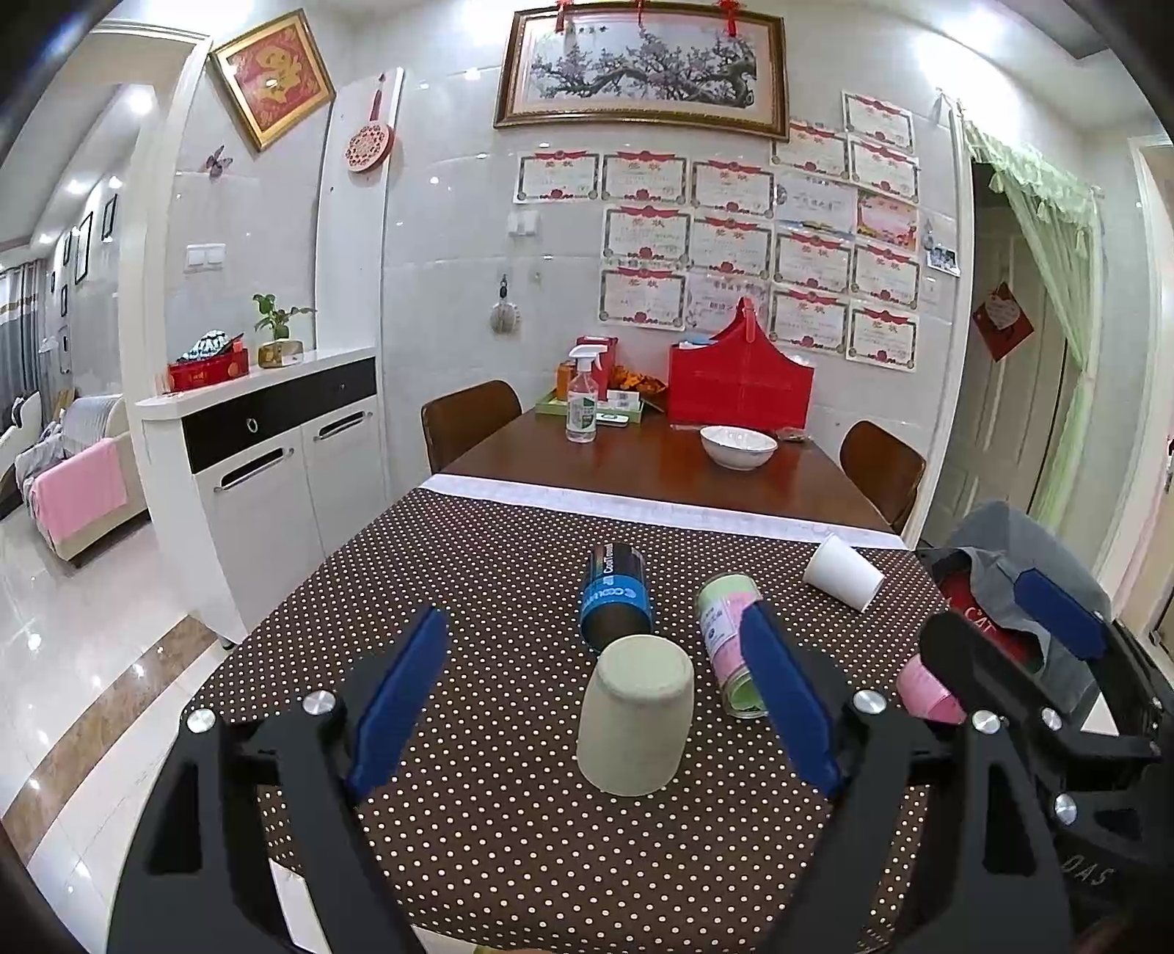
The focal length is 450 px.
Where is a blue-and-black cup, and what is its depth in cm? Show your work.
Location: (615, 597)
Opposite edges: (579, 603), (649, 590)
Apparent size = √((649 − 579)² + (603 − 590)²) = 71 px
True size ≈ 6.6 cm
Distance = focal length × true size / apparent size = 450 × 6.6 / 71 = 41.8 cm
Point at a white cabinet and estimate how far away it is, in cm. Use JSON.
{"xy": [263, 454], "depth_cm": 105.8}
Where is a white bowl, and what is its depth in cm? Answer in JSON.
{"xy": [736, 446], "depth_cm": 87.0}
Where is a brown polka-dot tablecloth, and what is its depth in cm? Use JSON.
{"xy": [476, 829], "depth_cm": 23.4}
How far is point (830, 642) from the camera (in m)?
0.423
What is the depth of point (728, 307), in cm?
130.2
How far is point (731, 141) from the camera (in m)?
1.077
